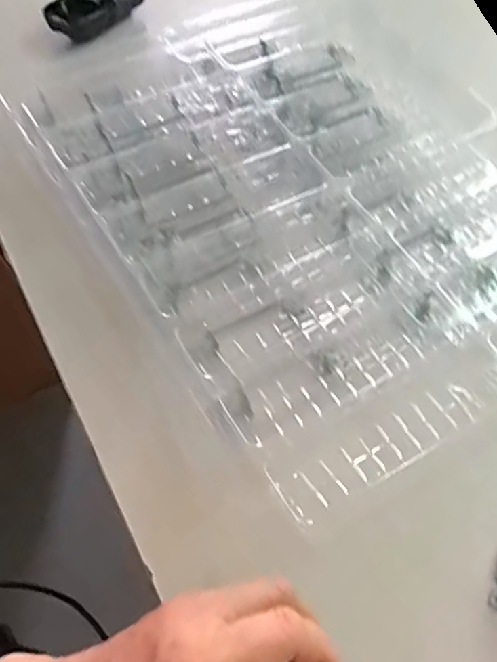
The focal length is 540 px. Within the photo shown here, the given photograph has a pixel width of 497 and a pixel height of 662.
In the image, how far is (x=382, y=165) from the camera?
1.504 feet

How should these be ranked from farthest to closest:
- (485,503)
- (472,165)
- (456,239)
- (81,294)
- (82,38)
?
(82,38) → (81,294) → (472,165) → (456,239) → (485,503)

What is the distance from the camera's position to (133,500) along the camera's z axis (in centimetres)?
36.7

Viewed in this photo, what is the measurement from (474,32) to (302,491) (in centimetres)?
75.0

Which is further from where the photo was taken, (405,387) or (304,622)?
(405,387)

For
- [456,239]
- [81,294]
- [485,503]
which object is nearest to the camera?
[485,503]

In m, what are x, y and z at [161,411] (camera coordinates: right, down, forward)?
(-0.062, 0.062, 0.404)

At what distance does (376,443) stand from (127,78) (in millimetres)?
400

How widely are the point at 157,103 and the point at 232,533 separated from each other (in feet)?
1.201

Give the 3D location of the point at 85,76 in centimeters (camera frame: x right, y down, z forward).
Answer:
(-13.7, -21.4, 52.8)

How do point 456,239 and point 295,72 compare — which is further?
point 295,72

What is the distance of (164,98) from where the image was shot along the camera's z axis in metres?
0.505

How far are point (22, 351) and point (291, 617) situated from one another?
3.639 ft

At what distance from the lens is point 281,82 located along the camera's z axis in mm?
538

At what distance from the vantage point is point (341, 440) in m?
0.328

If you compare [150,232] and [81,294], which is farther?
[81,294]

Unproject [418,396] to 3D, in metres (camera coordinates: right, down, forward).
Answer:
(0.112, 0.044, 0.344)

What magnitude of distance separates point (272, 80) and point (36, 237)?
260 millimetres

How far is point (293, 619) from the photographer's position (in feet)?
0.761

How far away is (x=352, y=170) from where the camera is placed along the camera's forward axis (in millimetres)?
453

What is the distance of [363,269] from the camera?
40.8 cm

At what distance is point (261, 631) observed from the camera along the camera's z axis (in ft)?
0.728

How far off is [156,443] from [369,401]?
15.8 cm
